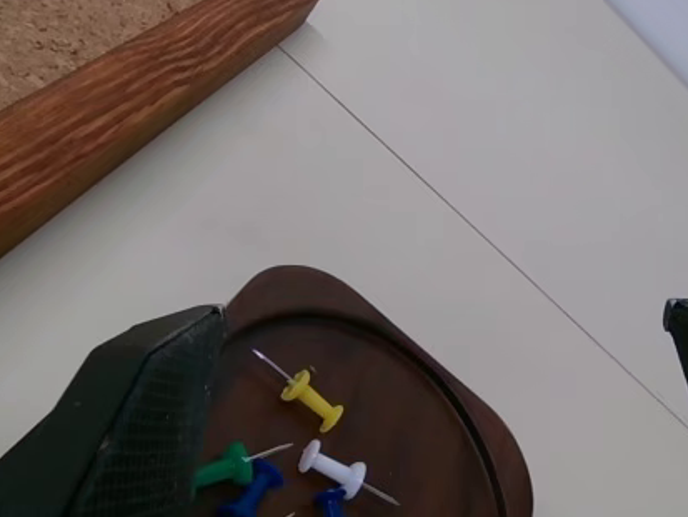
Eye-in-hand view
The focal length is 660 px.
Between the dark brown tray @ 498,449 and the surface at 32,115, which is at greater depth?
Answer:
The dark brown tray @ 498,449 is the farther one.
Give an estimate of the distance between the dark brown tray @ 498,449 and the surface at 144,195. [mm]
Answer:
120 mm or so.
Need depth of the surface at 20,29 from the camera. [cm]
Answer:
I'd estimate 16.0 cm.
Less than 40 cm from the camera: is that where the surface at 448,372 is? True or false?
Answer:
True.
